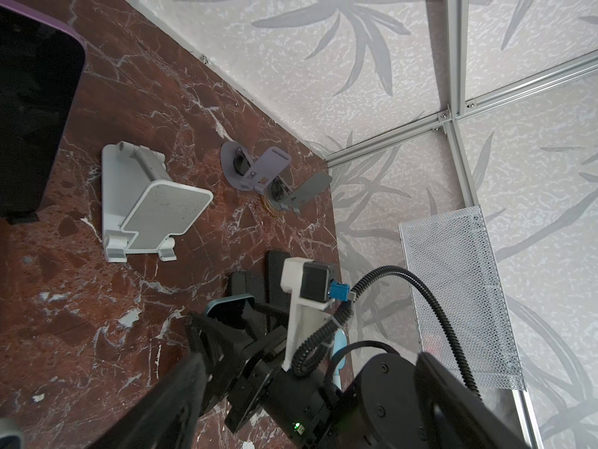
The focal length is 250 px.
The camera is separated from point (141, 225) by 25 centimeters.
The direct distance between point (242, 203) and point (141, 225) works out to 20 centimeters.
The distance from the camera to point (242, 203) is 44 centimeters.
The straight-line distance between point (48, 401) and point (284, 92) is 57 centimeters.
